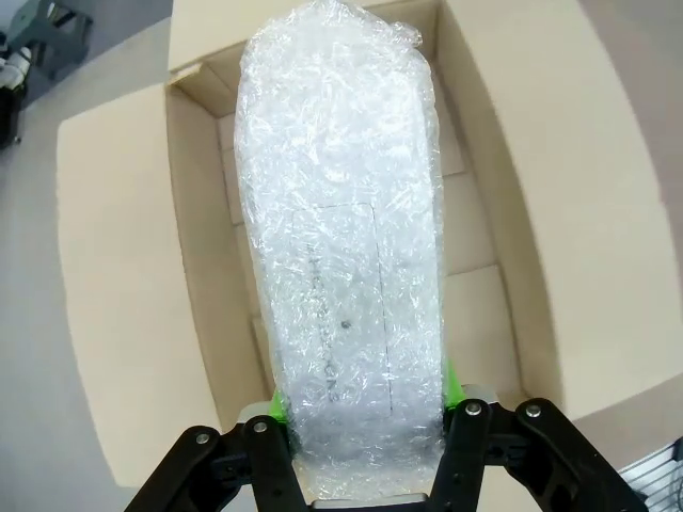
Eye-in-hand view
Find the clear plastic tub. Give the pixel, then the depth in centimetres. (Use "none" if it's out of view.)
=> none
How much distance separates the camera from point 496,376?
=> 33.8 centimetres
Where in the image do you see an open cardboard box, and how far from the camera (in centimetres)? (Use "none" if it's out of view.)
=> 503,213, 29.5 centimetres
